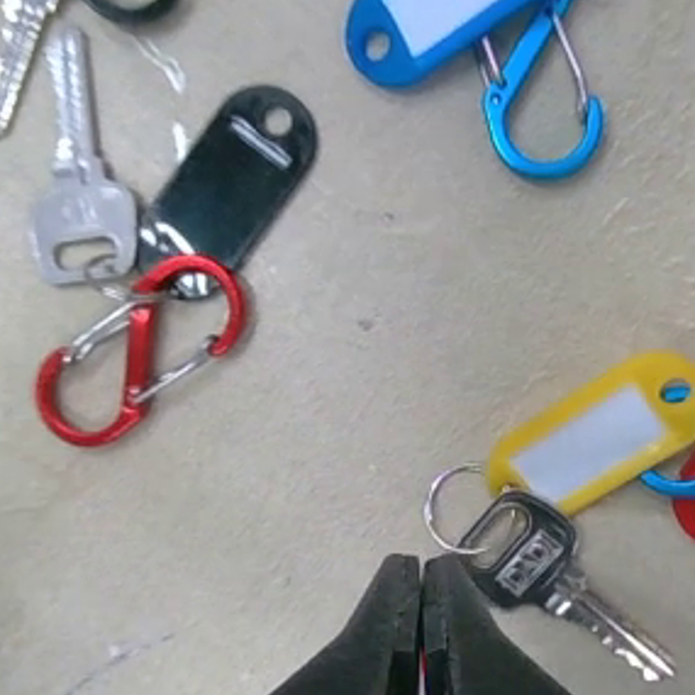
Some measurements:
Query: To push the red clip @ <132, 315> off the farther of the photo's left and right edges, which side of it do I poke, left or right?
Result: left
Query: To set a cup at the far right of the pair in the image, next to which object should it go, the yellow tag @ <637, 413> or the red clip?
Result: the yellow tag
